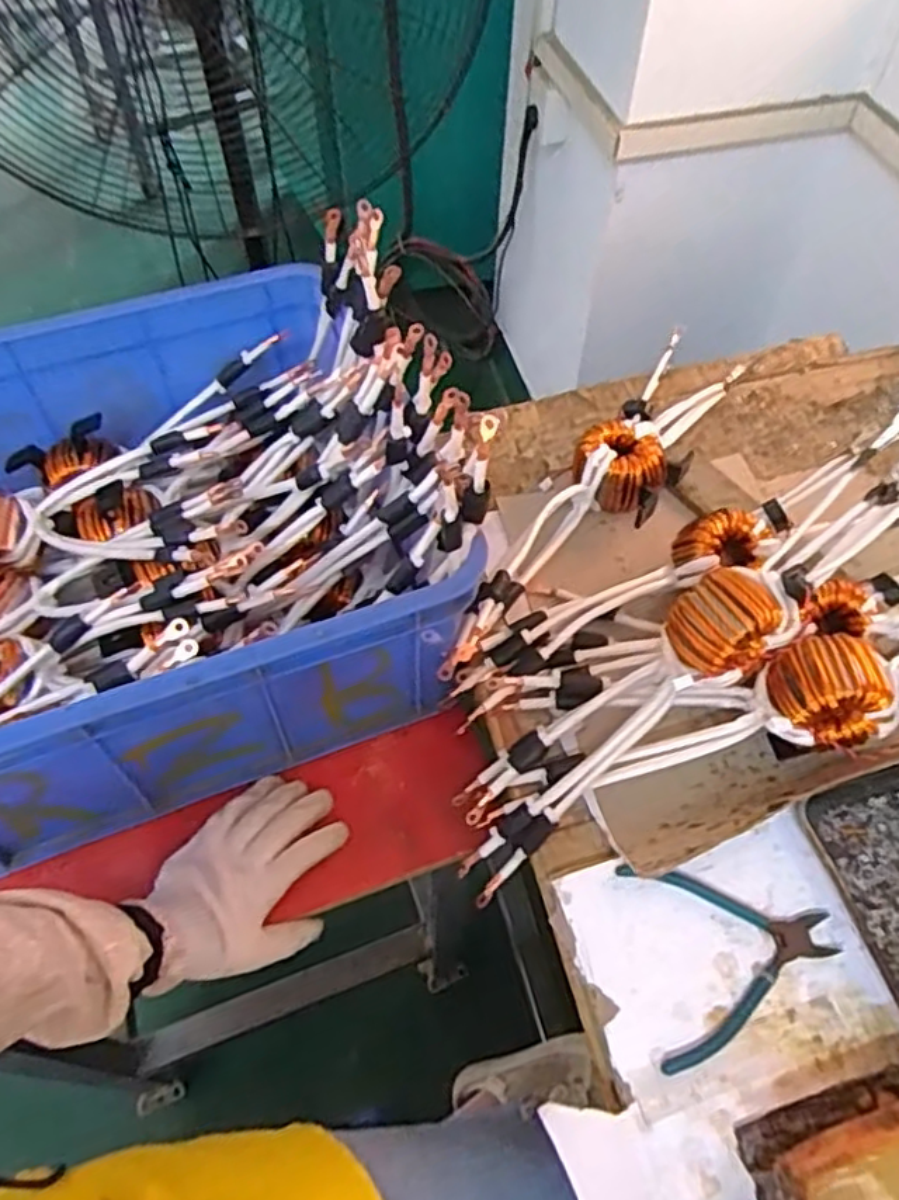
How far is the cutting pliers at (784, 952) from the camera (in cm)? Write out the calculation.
Edges: (676, 869), (674, 1075)
True size across the line of sight: about 13.9 cm
Size in pixels = sqrt((676 - 674)^2 + (1075 - 869)^2) = 206 px
Focal length: about 800 px
Distance from the camera = focal length * true size / size in pixels = 800 * 13.9 / 206 = 54.0 cm
